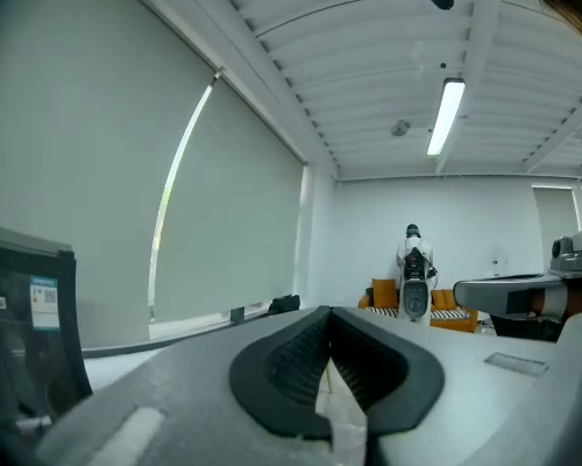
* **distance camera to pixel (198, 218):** 1.26 metres
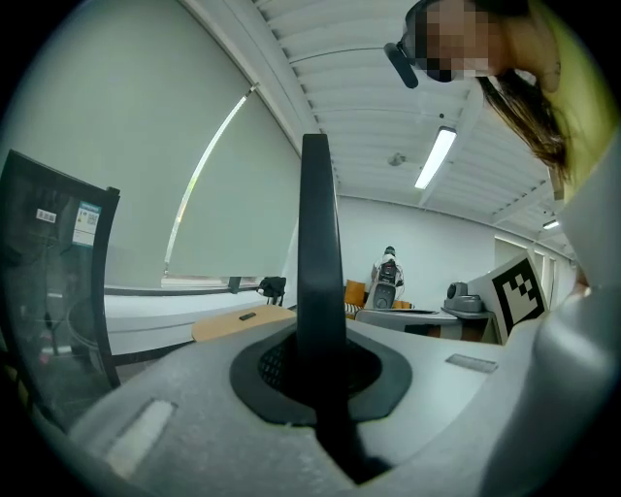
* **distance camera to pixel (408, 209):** 2.94 metres
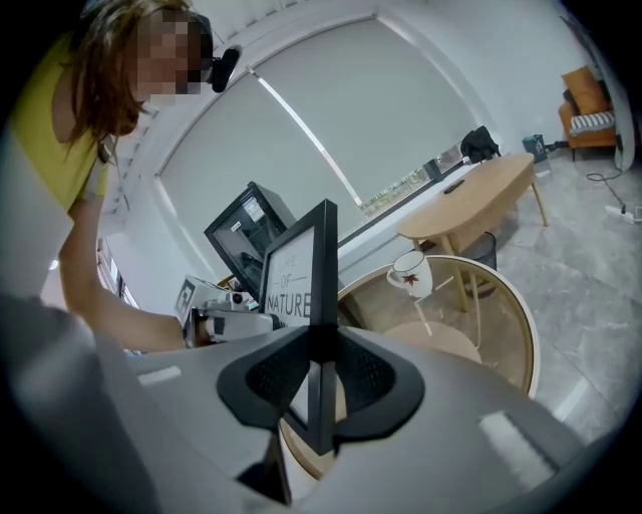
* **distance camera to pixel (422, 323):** 0.49 metres
